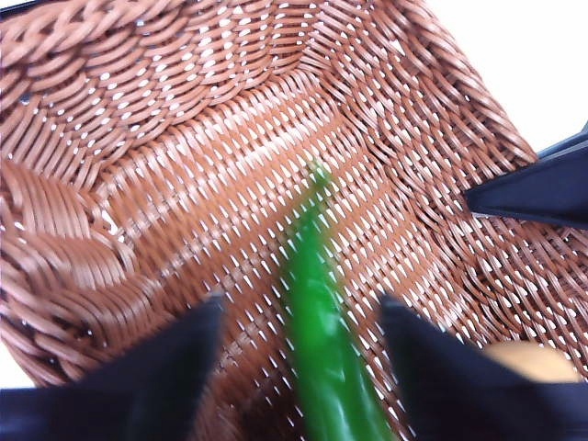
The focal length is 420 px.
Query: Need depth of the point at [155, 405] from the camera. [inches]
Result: 3.3
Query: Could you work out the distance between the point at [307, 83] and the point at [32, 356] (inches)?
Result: 7.6
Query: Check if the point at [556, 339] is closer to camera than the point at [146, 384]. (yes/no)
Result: no
